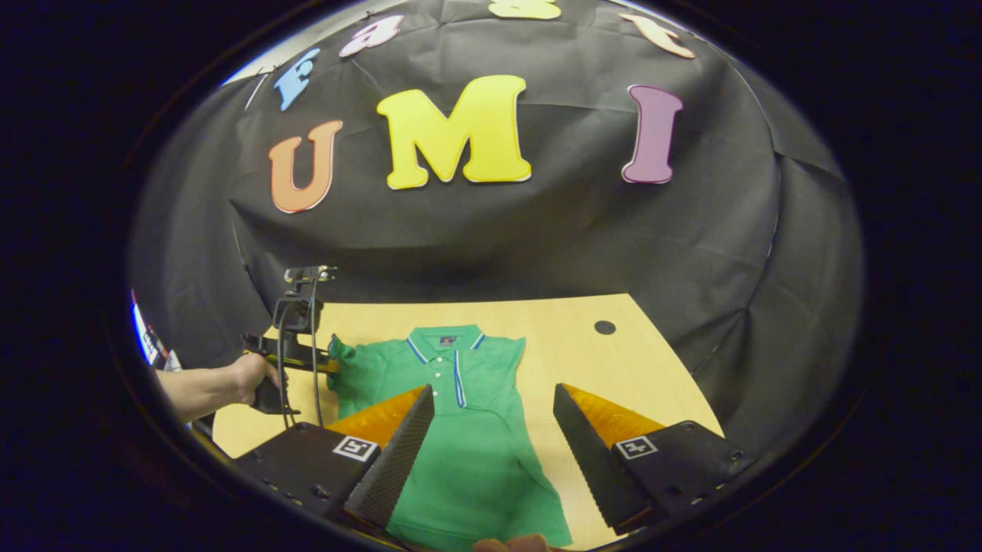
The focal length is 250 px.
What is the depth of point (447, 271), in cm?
66.8
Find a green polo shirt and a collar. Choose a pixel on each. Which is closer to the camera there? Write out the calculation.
Green polo shirt: pixel (472, 480), depth ~ 25.4 cm
Collar: pixel (469, 334), depth ~ 52.7 cm
Compare the depths: 25.4 < 52.7
Closer to the camera: green polo shirt
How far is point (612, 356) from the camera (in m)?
0.45
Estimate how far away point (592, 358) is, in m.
0.45
